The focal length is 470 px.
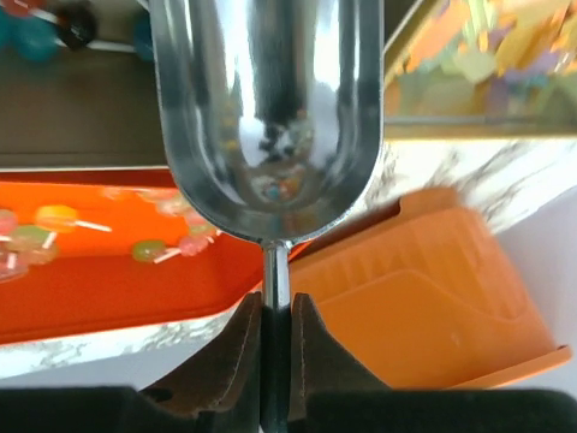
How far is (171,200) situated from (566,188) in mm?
460

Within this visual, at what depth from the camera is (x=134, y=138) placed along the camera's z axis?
0.548 feet

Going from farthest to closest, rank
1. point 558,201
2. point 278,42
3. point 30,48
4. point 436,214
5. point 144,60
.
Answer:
1. point 558,201
2. point 436,214
3. point 144,60
4. point 30,48
5. point 278,42

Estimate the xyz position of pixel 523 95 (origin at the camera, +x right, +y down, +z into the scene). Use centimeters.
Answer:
(12.8, -6.6, 25.5)

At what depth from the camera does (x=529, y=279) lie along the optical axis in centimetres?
60.7

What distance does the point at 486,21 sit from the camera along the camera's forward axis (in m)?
0.207

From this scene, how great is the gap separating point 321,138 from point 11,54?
4.23 inches

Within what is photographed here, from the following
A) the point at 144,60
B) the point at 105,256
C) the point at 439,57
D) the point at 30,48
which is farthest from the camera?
the point at 105,256

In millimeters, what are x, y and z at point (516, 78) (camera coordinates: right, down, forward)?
(121, -73, 250)

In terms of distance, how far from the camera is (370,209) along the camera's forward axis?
0.415m

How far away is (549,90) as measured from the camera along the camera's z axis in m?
0.262

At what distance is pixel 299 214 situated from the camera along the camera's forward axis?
0.454 feet

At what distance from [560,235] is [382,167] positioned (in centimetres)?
35.6

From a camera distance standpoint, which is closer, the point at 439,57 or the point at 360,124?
the point at 360,124

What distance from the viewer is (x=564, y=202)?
1.856 ft

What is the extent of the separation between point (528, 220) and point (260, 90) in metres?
0.568

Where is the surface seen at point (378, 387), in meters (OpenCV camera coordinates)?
(0.015, 0.028, 0.077)

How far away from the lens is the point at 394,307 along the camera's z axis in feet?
1.226

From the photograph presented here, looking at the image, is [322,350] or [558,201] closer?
[322,350]

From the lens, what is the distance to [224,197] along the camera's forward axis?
140 millimetres

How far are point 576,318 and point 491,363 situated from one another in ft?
1.003

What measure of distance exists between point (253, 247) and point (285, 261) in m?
0.193

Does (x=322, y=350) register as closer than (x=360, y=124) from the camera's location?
Yes
